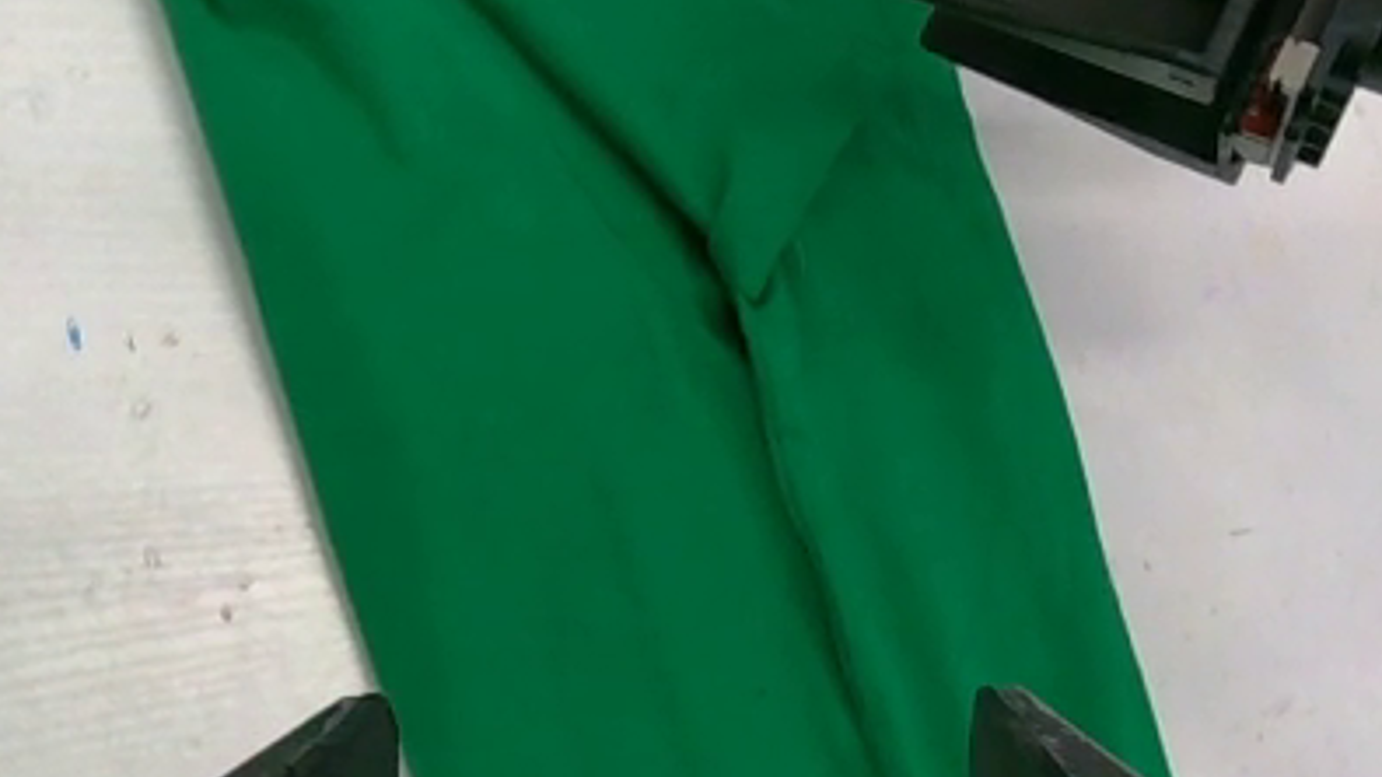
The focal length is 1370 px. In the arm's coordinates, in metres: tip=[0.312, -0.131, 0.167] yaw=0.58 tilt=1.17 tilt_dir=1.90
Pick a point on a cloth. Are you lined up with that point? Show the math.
Cloth: pixel (670, 505)
Where the gripper would land if lowered vertically: (330, 773)
Gap right in the image ≈ 0.074 m
Gap up in the image ≈ 0.065 m
Image right, in the arm's axes = (cos(yaw), sin(yaw)) = (cos(0.58), sin(0.58)) = (0.836, 0.548)
Image up, in the arm's axes = (-sin(yaw), cos(yaw)) = (-0.548, 0.836)
Move = gap right · image right + gap up · image up = 0.074 · (0.836, 0.548) + 0.065 · (-0.548, 0.836) = (0.026, 0.095) m
New position = tip + move = (0.312, -0.131) + (0.026, 0.095) = (0.338, -0.036) m
Length of the move = √(0.026² + 0.095²) = 0.098 m
Lined up (within 0.02 m)? 0.098 ≥ 0.02, so no
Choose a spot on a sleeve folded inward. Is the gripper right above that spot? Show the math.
Sleeve folded inward: pixel (670, 22)
Where the gripper would land if lowered vertically: (330, 773)
Gap right in the image ≈ 0.068 m
Gap up in the image ≈ 0.192 m
Image right, in the arm's axes = (cos(yaw), sin(yaw)) = (cos(0.58), sin(0.58)) = (0.836, 0.548)
Image up, in the arm's axes = (-sin(yaw), cos(yaw)) = (-0.548, 0.836)
Move = gap right · image right + gap up · image up = 0.068 · (0.836, 0.548) + 0.192 · (-0.548, 0.836) = (-0.048, 0.198) m
New position = tip + move = (0.312, -0.131) + (-0.048, 0.198) = (0.264, 0.067) m
Length of the move = √((-0.048)² + 0.198²) = 0.204 m
Lined up (within 0.02 m)? 0.204 ≥ 0.02, so no
